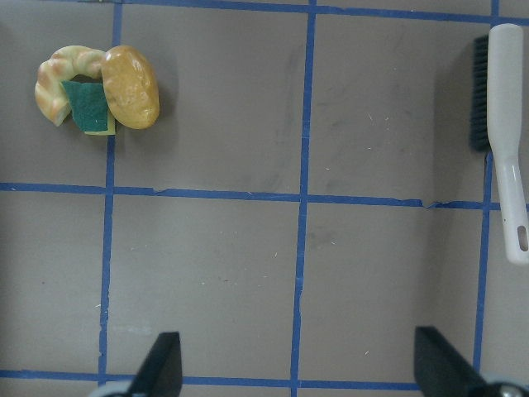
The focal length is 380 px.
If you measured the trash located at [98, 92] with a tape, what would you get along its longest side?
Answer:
6.4 cm
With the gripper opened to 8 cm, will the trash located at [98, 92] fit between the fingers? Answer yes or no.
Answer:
yes
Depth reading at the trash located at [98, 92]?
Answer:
45.1 cm
